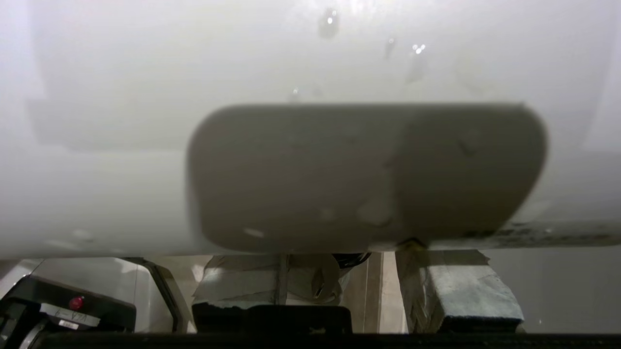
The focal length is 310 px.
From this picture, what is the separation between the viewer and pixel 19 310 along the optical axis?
631 millimetres

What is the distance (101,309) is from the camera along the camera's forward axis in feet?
2.270

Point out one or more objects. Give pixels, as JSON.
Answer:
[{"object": "hair dryer", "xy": [364, 175]}]

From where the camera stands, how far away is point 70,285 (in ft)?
2.254

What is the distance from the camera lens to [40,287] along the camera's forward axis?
66.0cm

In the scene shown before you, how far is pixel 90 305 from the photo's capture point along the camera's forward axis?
2.257 ft
